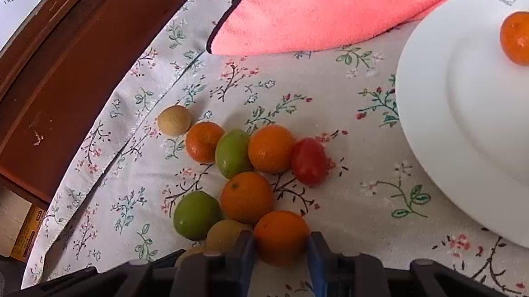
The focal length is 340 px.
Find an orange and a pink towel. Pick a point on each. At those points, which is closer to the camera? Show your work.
Orange: pixel (281, 232), depth ≈ 14.0 cm
Pink towel: pixel (294, 10), depth ≈ 27.6 cm
Comparison: 14.0 < 27.6
Answer: orange
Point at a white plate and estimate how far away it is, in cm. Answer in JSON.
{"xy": [482, 120], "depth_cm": 16.0}
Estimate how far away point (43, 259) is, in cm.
29.6
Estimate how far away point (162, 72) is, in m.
0.369
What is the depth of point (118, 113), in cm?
35.2
